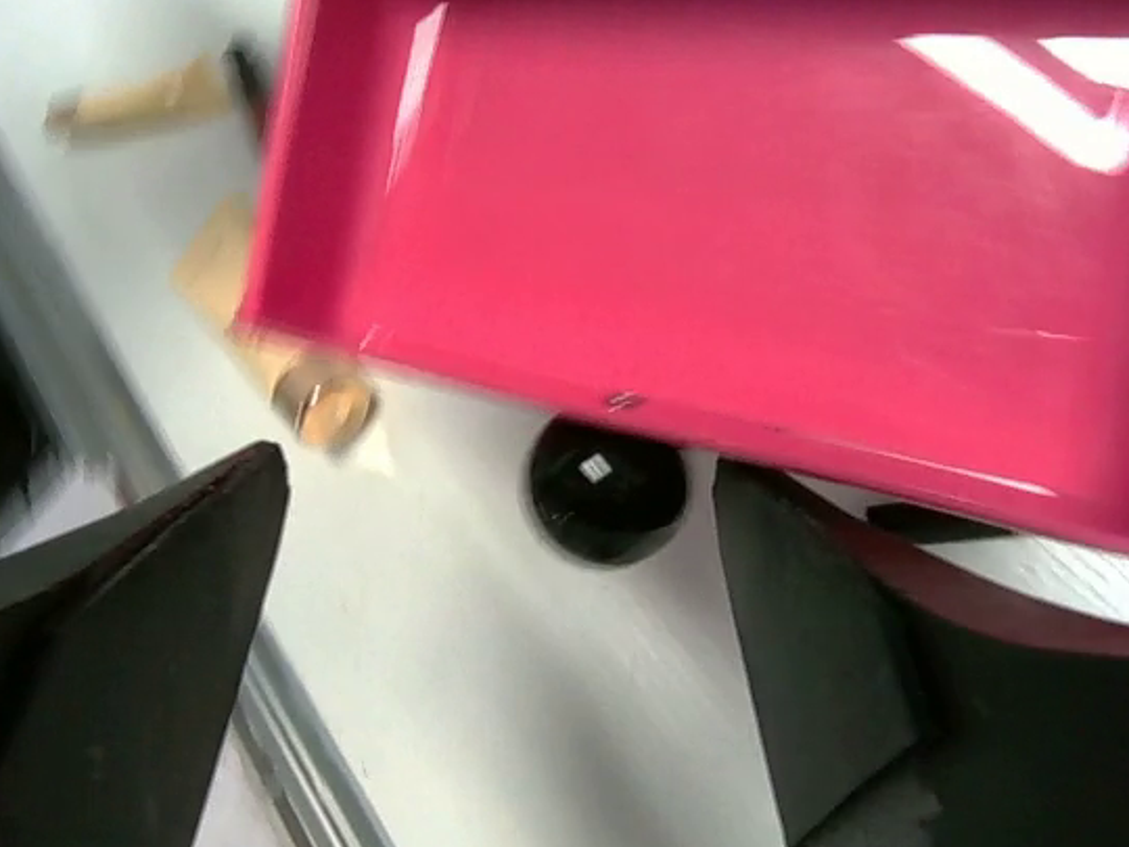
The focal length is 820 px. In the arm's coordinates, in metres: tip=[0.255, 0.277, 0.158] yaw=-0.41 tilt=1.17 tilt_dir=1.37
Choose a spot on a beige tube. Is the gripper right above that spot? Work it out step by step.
Beige tube: pixel (191, 93)
Where the gripper would land: (698, 513)
Error right in the image ≈ -0.246 m
Error up in the image ≈ 0.213 m
Image right, in the arm's axes = (cos(yaw), sin(yaw)) = (cos(-0.41), sin(-0.41)) = (0.917, -0.399)
Image up, in the arm's axes = (-sin(yaw), cos(yaw)) = (0.399, 0.917)
Move = error right * image right + error up * image up = -0.246 * (0.917, -0.399) + 0.213 * (0.399, 0.917) = (-0.141, 0.293) m
New position = tip + move = (0.255, 0.277) + (-0.141, 0.293) = (0.114, 0.570) m
Distance to move = sqrt((-0.141)^2 + 0.293^2) = 0.325 m
Lined up (within 0.02 m)? 0.325 >= 0.02, so no
